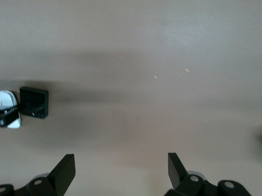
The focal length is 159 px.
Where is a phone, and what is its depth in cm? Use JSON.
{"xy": [34, 102], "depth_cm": 43.3}
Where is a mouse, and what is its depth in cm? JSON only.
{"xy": [7, 98], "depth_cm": 42.6}
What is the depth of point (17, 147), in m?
0.506
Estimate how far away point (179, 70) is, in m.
0.397
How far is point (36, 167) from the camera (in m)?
0.527
